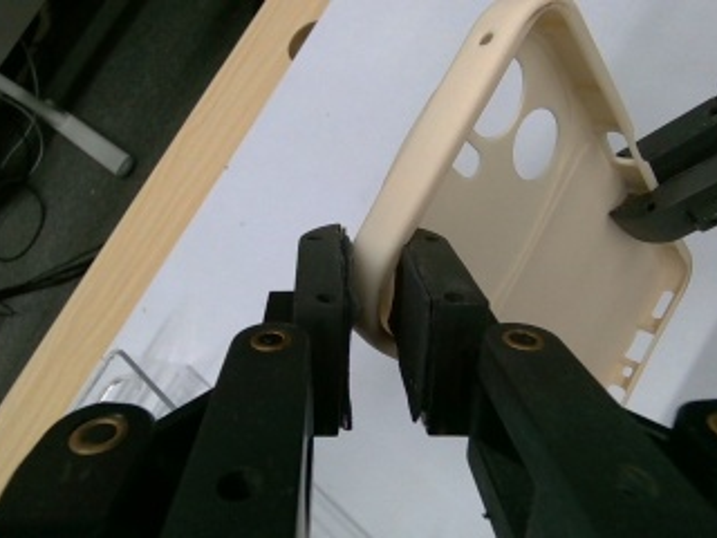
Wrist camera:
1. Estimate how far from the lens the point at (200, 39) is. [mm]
Maybe 1402 mm.
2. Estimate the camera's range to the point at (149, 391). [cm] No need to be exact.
The depth is 38 cm.
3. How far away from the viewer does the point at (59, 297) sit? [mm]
1307 mm, roughly.
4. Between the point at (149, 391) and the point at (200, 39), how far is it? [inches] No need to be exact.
Straight line: 52 in.
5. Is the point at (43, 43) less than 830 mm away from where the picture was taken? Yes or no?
no
